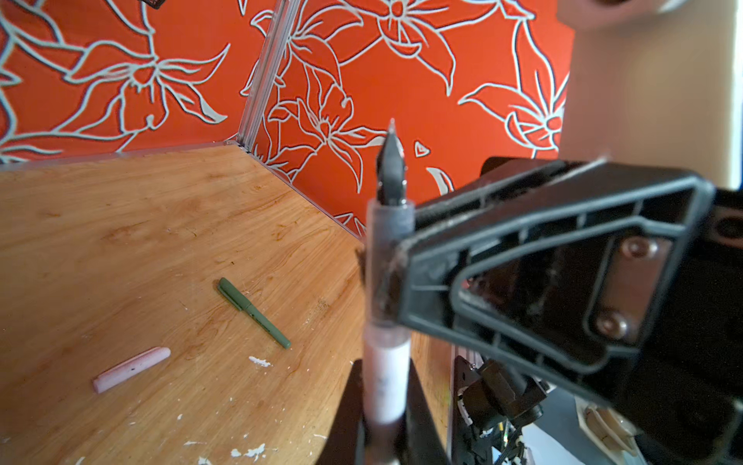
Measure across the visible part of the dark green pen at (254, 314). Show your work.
Physical span ≈ 13.6 cm
Opposite edges: (219, 281), (288, 347)
Span in the image = √((288 - 219)² + (347 - 281)²) = 95 px
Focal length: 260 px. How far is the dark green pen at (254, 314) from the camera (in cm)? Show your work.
Depth = focal length × physical span / span in the image = 260 × 13.6 / 95 = 37.2 cm
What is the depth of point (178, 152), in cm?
55.5
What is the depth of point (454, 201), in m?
0.072
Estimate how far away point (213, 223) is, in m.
0.464
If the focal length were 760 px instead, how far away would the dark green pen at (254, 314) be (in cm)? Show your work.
Depth = focal length × physical span / span in the image = 760 × 13.6 / 95 = 108.8 cm
